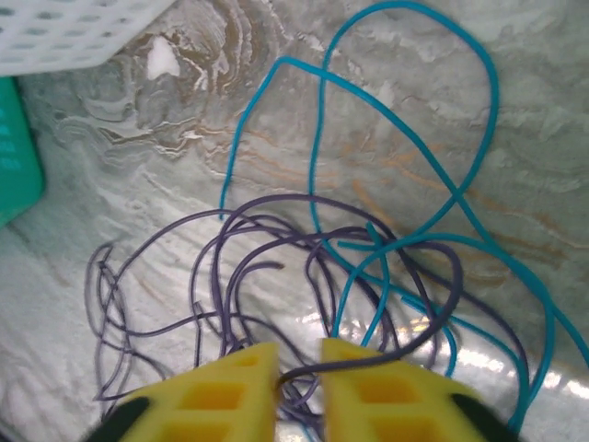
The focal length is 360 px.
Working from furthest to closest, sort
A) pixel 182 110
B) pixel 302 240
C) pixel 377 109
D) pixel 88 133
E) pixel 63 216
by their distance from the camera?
pixel 63 216, pixel 88 133, pixel 182 110, pixel 302 240, pixel 377 109

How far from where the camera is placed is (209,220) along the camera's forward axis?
0.514ft

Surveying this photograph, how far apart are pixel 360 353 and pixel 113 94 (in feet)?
0.56

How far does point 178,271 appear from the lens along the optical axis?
0.567ft

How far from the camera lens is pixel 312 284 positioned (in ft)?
0.43

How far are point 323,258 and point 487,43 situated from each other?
0.264 ft

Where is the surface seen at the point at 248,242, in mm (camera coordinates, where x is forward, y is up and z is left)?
(147, -9, 19)

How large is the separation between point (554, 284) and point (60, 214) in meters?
0.26

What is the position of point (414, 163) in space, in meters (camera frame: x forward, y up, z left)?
(0.108, 0.017, -0.036)

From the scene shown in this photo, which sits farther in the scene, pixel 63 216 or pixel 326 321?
pixel 63 216

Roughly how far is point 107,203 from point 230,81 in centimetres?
10.6

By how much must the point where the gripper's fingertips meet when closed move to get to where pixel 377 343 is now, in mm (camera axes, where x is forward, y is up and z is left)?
(29, -6, -27)

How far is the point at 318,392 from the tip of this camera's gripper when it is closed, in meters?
0.06

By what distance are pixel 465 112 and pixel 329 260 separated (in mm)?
63

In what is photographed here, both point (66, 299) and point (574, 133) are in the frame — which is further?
point (66, 299)

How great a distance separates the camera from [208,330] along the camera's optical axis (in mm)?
168

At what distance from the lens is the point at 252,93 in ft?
0.44

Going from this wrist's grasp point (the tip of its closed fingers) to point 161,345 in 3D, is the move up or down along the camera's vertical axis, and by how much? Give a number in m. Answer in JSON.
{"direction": "down", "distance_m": 0.030}

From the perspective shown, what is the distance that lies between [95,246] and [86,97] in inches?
3.29

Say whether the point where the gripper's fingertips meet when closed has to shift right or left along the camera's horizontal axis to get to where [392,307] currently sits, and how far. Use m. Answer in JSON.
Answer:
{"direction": "right", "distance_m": 0.031}

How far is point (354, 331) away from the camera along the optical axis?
0.13 metres

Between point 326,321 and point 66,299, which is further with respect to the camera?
point 66,299

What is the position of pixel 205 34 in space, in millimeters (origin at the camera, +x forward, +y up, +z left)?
(142, 75, 36)

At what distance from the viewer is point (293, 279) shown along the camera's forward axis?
138 millimetres

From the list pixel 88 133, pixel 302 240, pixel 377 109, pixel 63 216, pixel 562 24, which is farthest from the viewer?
pixel 63 216

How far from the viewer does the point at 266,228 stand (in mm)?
139

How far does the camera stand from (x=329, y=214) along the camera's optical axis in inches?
4.94
